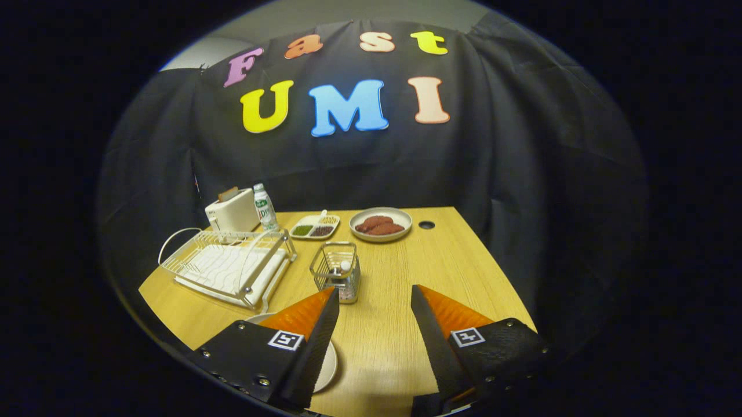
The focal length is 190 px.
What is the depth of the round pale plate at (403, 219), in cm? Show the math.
Physical span ≈ 19.8 cm
Opposite edges: (349, 224), (411, 224)
Apparent span = 411 - 349 = 62 px
Depth = focal length * physical span / apparent span = 190 * 19.8 / 62 = 60.7 cm
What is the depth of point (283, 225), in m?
0.662
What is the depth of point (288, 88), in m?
0.600
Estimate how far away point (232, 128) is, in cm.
64.7
